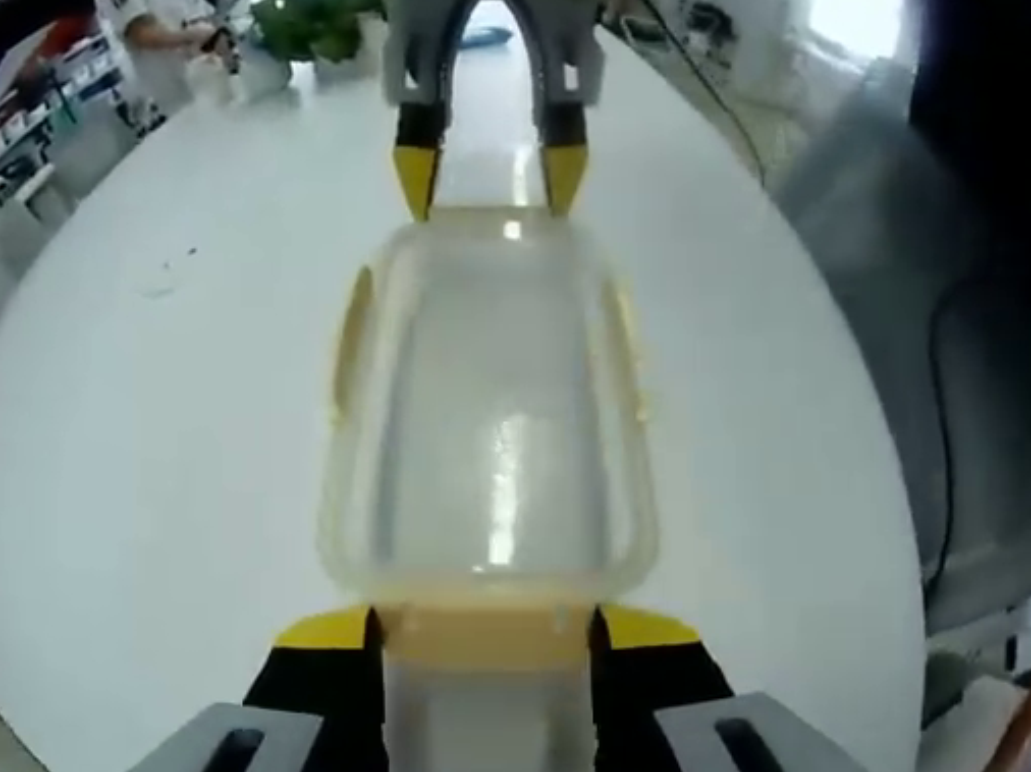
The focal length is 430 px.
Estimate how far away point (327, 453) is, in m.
0.220
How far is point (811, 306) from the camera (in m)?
0.266
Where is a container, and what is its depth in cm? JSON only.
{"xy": [492, 481], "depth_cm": 19.4}
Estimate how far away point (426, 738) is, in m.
0.150
